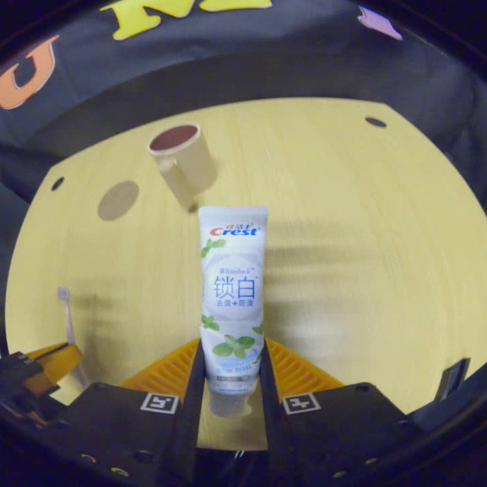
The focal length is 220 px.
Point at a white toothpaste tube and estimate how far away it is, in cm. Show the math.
Pixel: (231, 225)
Edges: (201, 311), (262, 311)
Size in pixels = 262 − 201 = 61 px
Physical size ≈ 3.4 cm
Depth = focal length × physical size / size in pixels = 220 × 3.4 / 61 = 12.3 cm
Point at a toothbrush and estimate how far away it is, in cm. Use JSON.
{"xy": [84, 381], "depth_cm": 20.3}
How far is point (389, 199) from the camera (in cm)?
24.6
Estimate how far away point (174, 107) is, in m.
0.431
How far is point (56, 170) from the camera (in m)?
0.484
